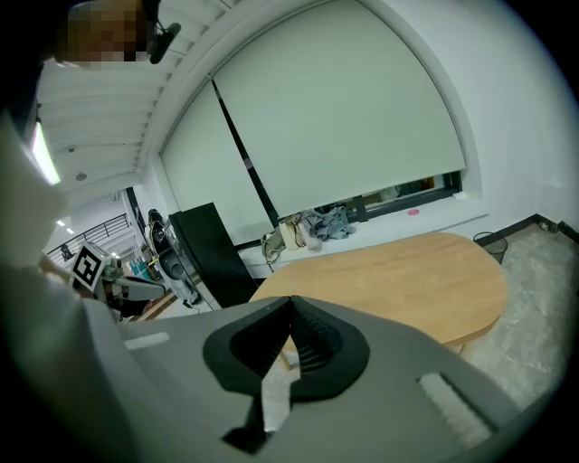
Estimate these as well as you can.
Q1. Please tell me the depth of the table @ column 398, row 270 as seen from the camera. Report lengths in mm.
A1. about 391 millimeters

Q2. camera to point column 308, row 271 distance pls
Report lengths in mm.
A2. about 638 millimeters

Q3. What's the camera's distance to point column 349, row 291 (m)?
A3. about 0.419 meters

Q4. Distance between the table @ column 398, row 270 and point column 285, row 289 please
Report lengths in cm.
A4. about 45.6 centimeters

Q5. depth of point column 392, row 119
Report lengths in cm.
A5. about 63.3 centimeters

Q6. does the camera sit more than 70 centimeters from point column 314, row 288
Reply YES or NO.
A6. NO

